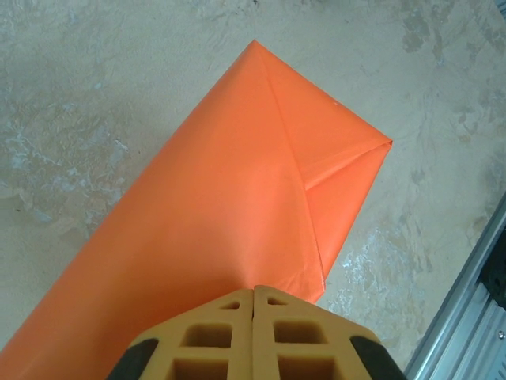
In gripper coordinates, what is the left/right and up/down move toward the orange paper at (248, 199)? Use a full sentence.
The alignment correction needed for the orange paper at (248, 199) in gripper coordinates is 0.1 centimetres left and 2.7 centimetres up.

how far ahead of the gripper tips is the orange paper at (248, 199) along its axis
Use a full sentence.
Projected onto the approach axis, the distance from the fingertips to the orange paper at (248, 199) comes to 1.5 centimetres.

